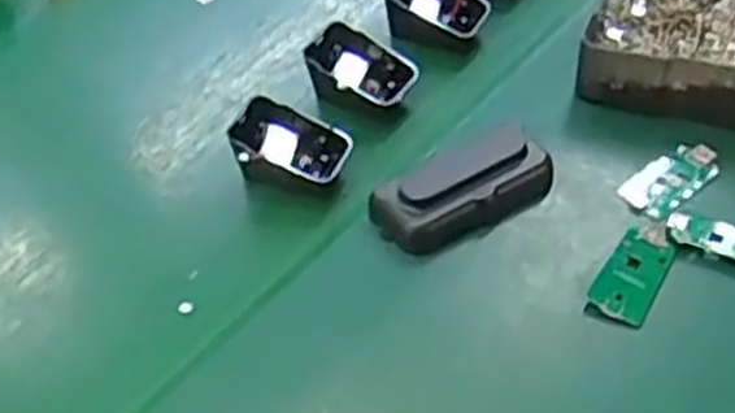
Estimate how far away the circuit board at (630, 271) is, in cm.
55.0
